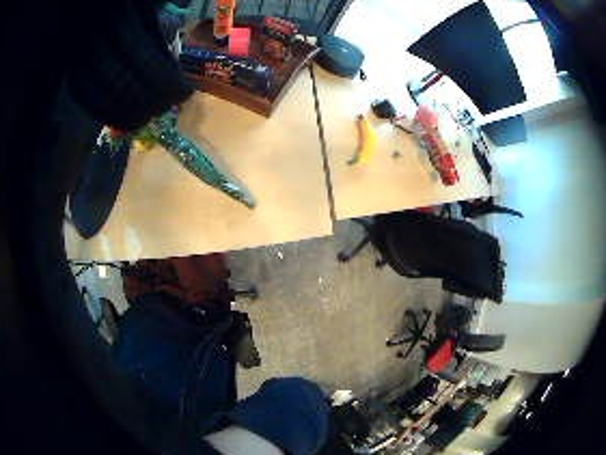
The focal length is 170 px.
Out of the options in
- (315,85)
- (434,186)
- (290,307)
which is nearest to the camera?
(315,85)

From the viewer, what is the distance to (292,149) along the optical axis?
375 mm

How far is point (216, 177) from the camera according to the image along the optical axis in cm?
29.0

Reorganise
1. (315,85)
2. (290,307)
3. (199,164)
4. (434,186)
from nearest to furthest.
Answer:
1. (199,164)
2. (315,85)
3. (434,186)
4. (290,307)

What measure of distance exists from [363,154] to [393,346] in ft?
5.919

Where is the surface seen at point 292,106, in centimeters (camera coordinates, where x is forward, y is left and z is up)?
(36.6, 3.5, 31.3)

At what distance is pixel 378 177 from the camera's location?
462 mm

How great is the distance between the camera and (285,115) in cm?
36.2

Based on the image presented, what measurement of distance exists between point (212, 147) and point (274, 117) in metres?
0.168

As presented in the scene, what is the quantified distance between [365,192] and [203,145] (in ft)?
1.419

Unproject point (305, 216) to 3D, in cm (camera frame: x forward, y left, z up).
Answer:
(39.4, -0.5, 2.5)

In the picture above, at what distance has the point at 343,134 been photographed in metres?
0.420

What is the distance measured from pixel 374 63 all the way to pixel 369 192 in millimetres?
595

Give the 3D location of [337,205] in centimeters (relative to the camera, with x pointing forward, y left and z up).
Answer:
(42.3, -8.9, 5.5)

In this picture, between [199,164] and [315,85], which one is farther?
[315,85]

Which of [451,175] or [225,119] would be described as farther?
[451,175]

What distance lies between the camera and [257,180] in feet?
1.164

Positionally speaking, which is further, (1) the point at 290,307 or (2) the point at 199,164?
(1) the point at 290,307

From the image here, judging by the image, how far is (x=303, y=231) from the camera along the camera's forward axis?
0.395m

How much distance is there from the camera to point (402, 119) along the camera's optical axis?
1.618 ft

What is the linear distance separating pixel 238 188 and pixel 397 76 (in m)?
0.861

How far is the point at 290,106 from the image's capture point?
36.3 cm

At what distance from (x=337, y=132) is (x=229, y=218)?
0.362 metres
